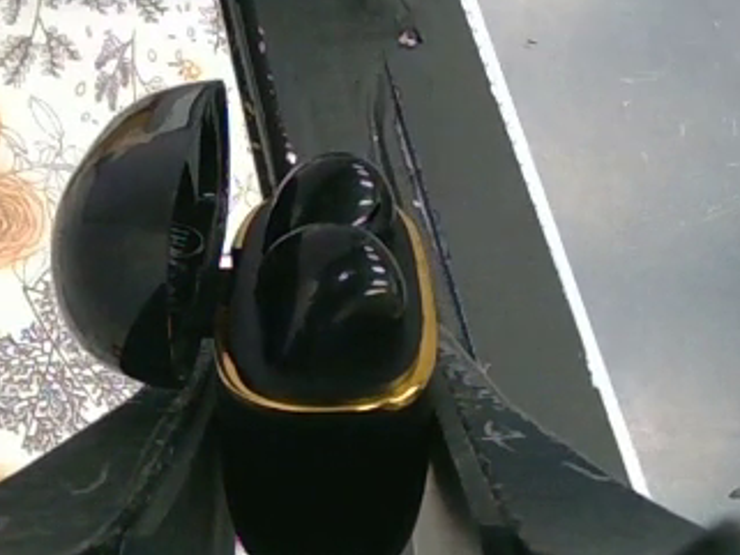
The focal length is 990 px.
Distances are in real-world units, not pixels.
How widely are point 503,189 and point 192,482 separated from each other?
1.260ft

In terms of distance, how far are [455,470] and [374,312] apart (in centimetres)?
1.8

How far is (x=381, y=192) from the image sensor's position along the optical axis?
0.116m

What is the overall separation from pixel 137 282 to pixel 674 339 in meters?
0.417

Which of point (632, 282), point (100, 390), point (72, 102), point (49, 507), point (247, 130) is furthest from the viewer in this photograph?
point (632, 282)

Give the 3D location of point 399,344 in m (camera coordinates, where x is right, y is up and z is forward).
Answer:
(0.003, -0.007, 0.101)

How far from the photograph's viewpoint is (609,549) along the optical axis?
0.072 meters

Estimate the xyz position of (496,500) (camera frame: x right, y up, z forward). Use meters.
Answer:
(0.010, -0.018, 0.083)

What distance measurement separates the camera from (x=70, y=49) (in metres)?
0.395

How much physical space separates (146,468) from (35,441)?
259mm

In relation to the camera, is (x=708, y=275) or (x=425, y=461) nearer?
(x=425, y=461)

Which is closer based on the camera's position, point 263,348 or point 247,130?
point 263,348

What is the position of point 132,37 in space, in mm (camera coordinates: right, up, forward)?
(-101, 101, 410)

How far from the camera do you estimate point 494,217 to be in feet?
1.482

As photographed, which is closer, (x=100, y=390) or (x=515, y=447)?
(x=515, y=447)

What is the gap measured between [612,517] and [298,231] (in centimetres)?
4.4

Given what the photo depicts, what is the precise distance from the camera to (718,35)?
0.598 metres

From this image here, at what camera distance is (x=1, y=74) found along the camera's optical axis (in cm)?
37.6

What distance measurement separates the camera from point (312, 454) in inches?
3.93

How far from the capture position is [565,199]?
48.0 centimetres

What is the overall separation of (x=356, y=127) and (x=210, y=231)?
345 millimetres

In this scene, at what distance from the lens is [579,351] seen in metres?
0.441

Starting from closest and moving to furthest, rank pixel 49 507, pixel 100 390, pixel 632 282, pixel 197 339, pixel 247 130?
1. pixel 49 507
2. pixel 197 339
3. pixel 100 390
4. pixel 247 130
5. pixel 632 282
